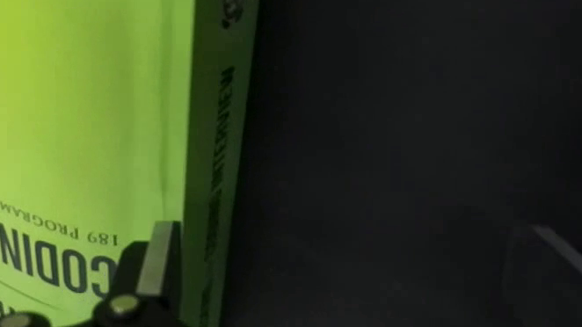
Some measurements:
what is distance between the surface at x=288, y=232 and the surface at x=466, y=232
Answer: Approx. 5.8 centimetres.
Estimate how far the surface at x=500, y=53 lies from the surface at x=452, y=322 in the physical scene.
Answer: Approx. 9.2 centimetres.
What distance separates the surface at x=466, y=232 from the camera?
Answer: Approx. 18.8 centimetres.
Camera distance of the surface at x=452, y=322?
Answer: Approx. 20.5 centimetres.
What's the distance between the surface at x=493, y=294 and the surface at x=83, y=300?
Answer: Approx. 12.9 centimetres.
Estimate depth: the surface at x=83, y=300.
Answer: Approx. 18.8 centimetres.
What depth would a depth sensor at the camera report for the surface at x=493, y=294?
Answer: Approx. 19.5 centimetres.
